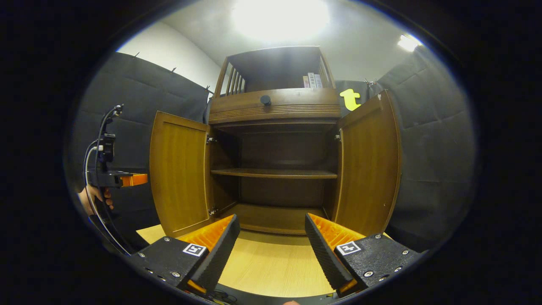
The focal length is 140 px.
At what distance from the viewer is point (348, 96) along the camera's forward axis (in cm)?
100.7

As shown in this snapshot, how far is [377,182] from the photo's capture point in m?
0.222

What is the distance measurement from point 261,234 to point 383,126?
705 mm

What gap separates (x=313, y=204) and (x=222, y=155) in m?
0.635

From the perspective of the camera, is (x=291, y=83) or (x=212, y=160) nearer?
(x=212, y=160)

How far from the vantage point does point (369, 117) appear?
0.808ft

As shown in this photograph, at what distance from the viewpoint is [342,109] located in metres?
1.052

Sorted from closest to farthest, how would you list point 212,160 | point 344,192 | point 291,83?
point 344,192
point 212,160
point 291,83

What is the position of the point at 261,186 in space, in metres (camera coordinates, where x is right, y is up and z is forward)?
(-0.064, -0.225, 0.850)

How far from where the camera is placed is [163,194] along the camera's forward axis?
0.303 metres

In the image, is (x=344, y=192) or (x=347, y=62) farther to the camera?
(x=347, y=62)

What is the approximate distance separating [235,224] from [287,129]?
52.9cm

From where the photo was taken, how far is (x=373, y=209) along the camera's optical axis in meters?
0.216

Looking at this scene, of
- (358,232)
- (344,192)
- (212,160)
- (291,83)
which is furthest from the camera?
(291,83)

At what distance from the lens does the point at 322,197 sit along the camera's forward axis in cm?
76.7

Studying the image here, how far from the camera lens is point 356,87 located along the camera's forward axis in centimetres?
96.3

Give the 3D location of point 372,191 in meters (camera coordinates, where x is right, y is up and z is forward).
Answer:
(0.228, -0.092, 0.234)

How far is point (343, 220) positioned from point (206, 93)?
4.945 feet

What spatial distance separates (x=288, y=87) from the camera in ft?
2.586

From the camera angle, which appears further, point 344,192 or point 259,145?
point 259,145

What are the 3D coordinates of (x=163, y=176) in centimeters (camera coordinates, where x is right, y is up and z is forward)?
(-33.1, -7.1, 31.1)

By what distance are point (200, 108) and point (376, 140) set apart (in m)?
1.292

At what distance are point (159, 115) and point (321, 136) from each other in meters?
0.788
